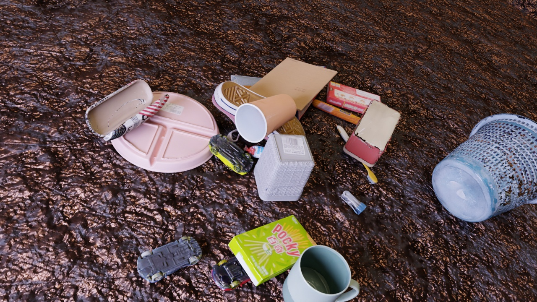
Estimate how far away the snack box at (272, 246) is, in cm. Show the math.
Endpoints: (240, 264), (305, 229)
True size ≈ 12.8 cm
Size in pixels = √((305 − 240)² + (264 − 229)²) = 74 px
Focal length ≈ 380 px
Depth = focal length × true size ÷ size in pixels = 380 × 12.8 ÷ 74 = 65.7 cm
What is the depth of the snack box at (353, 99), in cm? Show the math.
Endpoints: (327, 85), (380, 101)
True size ≈ 15.3 cm
Size in pixels = √((380 − 327)² + (101 − 85)²) = 55 px
Depth = focal length × true size ÷ size in pixels = 380 × 15.3 ÷ 55 = 105.7 cm
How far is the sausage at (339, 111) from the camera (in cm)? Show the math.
Endpoints: (312, 101), (358, 121)
True size ≈ 13.2 cm
Size in pixels = √((358 − 312)² + (121 − 101)²) = 50 px
Depth = focal length × true size ÷ size in pixels = 380 × 13.2 ÷ 50 = 100.3 cm
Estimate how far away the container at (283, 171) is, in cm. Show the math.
Endpoints: (283, 134), (283, 201)
True size ≈ 13.3 cm
Size in pixels = 201 − 134 = 67 px
Depth = focal length × true size ÷ size in pixels = 380 × 13.3 ÷ 67 = 75.4 cm
